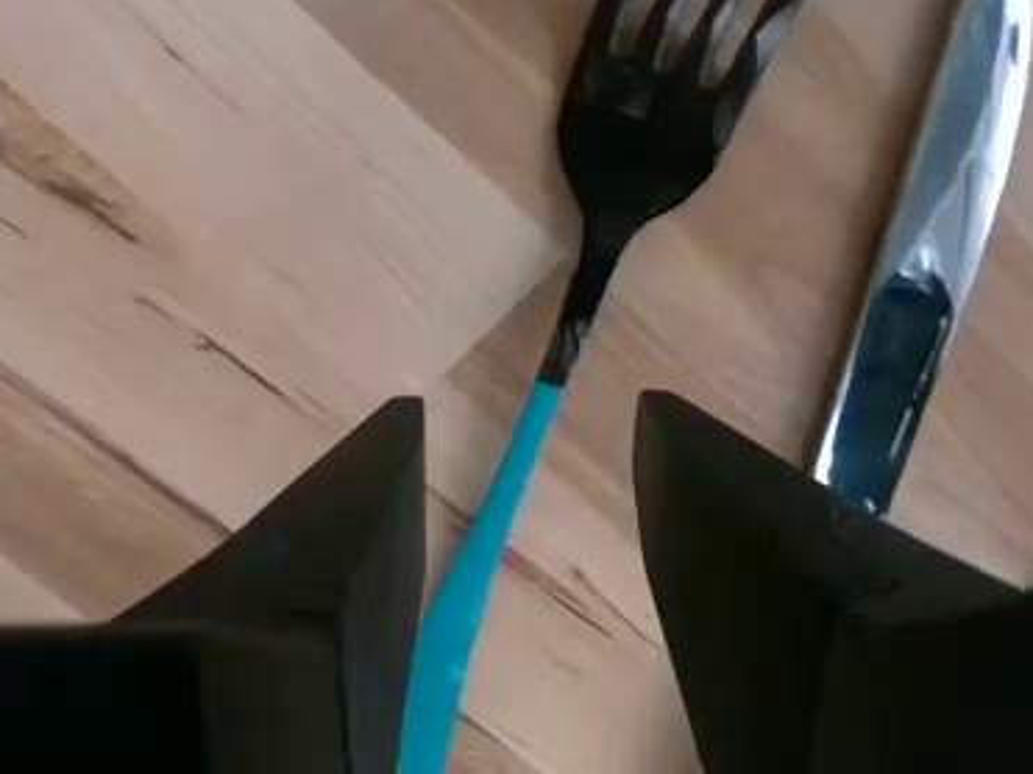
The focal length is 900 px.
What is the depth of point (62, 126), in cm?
15.4
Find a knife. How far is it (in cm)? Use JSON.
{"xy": [917, 249], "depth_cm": 13.8}
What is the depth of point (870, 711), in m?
0.06
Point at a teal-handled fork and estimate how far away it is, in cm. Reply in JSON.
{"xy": [664, 104], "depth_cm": 13.6}
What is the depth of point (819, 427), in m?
0.15
